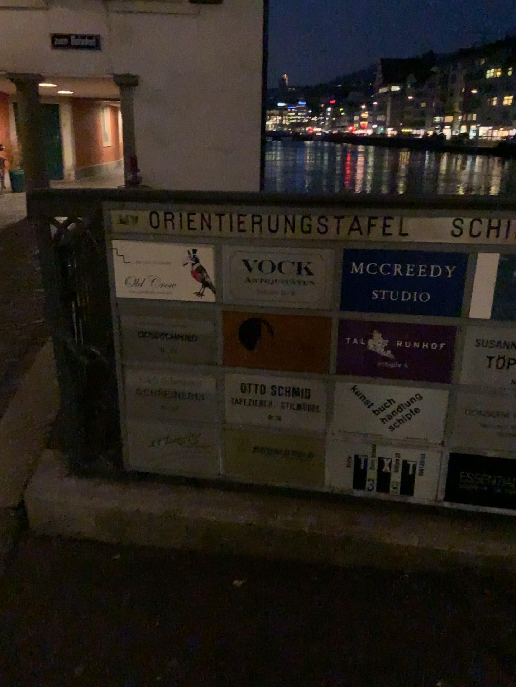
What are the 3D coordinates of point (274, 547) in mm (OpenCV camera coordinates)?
(56, 692, 1859)

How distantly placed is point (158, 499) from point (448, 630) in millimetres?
974

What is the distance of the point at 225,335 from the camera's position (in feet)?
5.75

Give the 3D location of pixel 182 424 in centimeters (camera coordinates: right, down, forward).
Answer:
(-25, 29, 190)

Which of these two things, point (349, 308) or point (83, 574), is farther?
point (83, 574)

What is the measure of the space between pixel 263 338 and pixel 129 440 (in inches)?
24.4

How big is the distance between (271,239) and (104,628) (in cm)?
121

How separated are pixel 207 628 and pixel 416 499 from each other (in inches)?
29.2

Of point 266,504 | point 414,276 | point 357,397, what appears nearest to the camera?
point 414,276

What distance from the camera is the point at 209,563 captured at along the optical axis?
1.86 meters

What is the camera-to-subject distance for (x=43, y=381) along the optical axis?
131 inches

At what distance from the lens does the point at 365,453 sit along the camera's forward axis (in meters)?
1.79

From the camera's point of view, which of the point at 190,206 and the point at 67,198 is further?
the point at 67,198

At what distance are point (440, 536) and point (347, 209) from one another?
104 cm

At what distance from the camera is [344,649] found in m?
1.52

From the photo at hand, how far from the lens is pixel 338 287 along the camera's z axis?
163 centimetres

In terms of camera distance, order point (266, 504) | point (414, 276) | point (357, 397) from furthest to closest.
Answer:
point (266, 504) → point (357, 397) → point (414, 276)

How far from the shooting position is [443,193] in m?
1.53

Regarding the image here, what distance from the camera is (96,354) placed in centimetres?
198

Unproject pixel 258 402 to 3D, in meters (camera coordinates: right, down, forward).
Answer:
(0.00, 0.21, 1.81)

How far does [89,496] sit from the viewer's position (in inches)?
77.7

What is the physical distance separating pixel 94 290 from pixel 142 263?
0.24 m
